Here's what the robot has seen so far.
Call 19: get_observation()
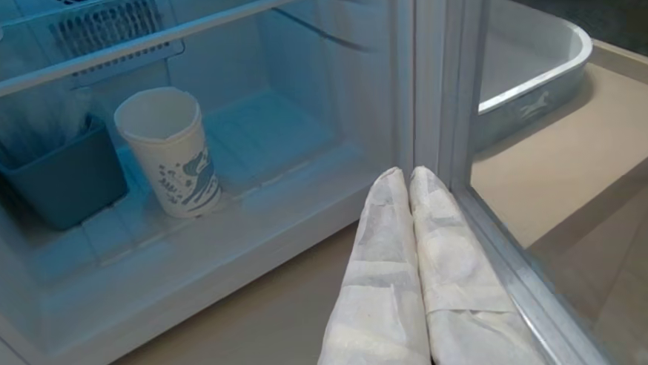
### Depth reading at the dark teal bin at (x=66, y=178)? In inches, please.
17.4 inches.

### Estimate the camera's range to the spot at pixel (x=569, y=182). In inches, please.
20.6 inches.

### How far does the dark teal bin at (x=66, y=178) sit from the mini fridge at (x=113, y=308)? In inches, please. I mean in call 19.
5.1 inches.

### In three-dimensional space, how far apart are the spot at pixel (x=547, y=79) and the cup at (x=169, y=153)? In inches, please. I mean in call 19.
18.1 inches.

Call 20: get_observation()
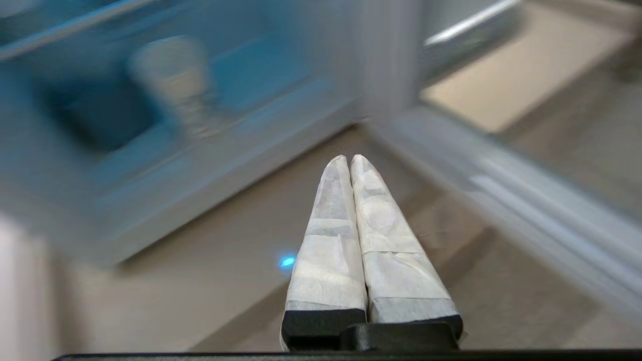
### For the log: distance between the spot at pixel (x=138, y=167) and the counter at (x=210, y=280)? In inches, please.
6.6 inches.

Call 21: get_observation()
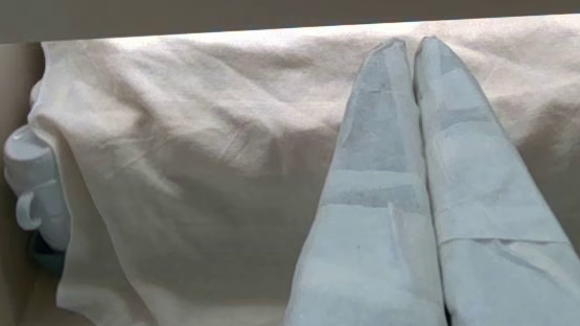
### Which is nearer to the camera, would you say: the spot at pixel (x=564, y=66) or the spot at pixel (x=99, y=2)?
The spot at pixel (x=99, y=2).

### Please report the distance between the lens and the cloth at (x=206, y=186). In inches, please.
26.8 inches.

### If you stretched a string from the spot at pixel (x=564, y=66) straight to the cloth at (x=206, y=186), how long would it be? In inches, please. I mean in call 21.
14.2 inches.

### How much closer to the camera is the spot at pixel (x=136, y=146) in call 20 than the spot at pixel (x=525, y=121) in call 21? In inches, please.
7.4 inches.

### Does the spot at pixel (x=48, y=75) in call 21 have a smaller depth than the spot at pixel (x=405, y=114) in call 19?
Nope.

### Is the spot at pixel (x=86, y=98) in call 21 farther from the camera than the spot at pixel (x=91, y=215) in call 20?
Yep.

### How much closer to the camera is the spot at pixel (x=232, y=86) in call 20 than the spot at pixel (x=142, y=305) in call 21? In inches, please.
10.4 inches.

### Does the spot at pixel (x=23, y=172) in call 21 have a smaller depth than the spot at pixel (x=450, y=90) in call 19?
Nope.

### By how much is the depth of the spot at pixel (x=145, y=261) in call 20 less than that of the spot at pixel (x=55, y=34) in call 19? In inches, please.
3.0 inches.

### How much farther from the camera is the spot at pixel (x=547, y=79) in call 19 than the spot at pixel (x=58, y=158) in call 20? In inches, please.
9.6 inches.

